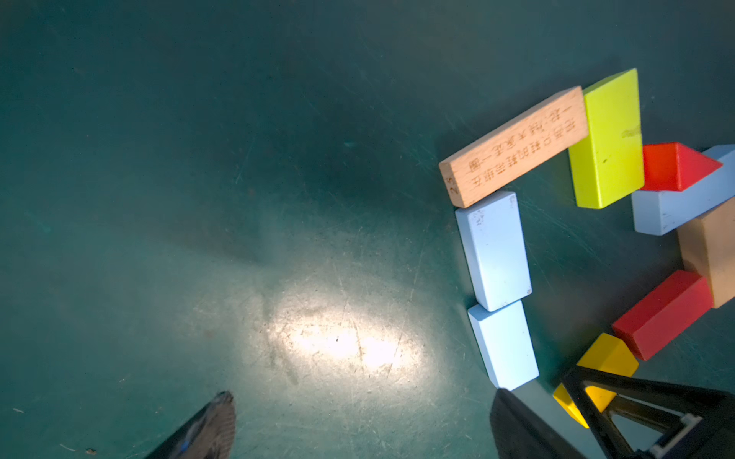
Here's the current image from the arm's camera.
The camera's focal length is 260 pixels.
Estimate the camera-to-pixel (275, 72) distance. 0.118 m
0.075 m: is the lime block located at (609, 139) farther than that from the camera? yes
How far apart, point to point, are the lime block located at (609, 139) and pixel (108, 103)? 0.242 m
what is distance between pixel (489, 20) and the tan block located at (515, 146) 0.058 m
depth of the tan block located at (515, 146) 0.130 m
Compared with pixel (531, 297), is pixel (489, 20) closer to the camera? yes
